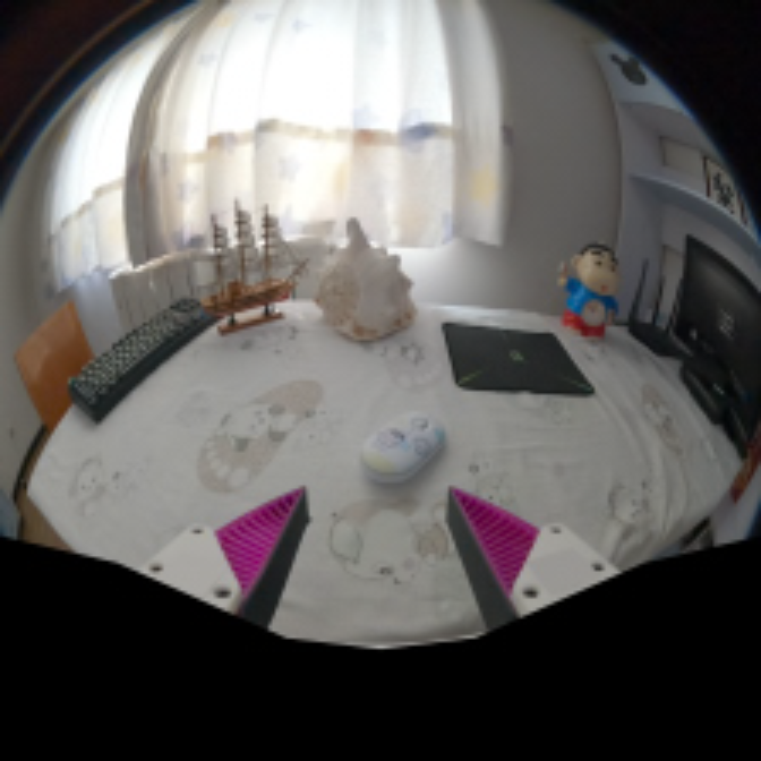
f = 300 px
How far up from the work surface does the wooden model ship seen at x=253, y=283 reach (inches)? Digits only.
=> 7.3
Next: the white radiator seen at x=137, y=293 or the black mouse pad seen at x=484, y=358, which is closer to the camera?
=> black mouse pad
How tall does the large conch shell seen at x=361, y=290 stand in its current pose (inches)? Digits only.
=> 5.2
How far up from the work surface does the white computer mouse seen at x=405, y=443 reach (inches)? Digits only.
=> 0.9
